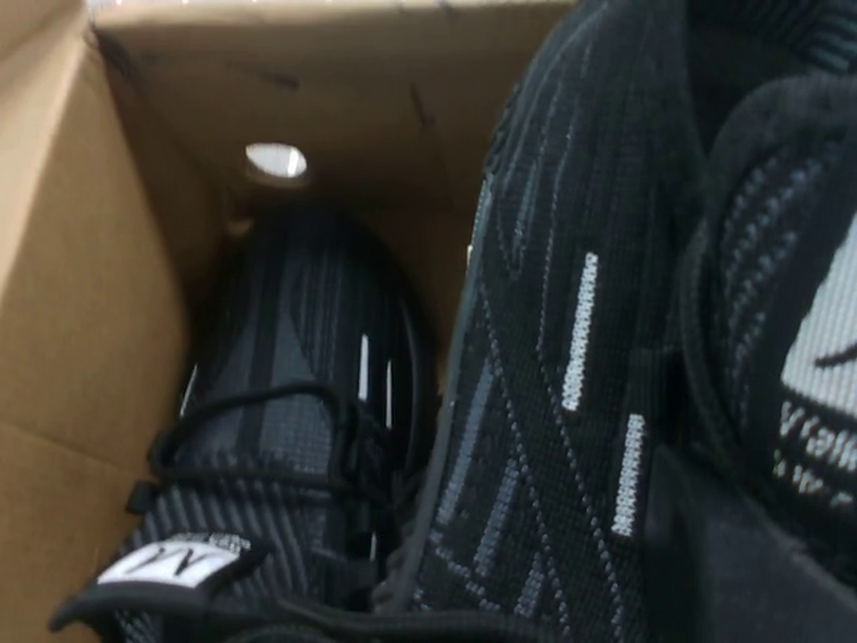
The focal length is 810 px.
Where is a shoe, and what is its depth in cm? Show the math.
Pixel: (311, 405)
Edges: (182, 413), (394, 522)
Size in pixels = sqrt((394 - 182)^2 + (522 - 413)^2) = 238 px
Real size: about 8.0 cm
Distance from the camera = focal length * real size / size in pixels = 810 * 8.0 / 238 = 27.2 cm
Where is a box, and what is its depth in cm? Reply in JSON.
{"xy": [131, 113], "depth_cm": 28.6}
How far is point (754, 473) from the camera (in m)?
0.093
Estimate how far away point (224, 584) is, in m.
0.211
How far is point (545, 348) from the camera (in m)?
0.123
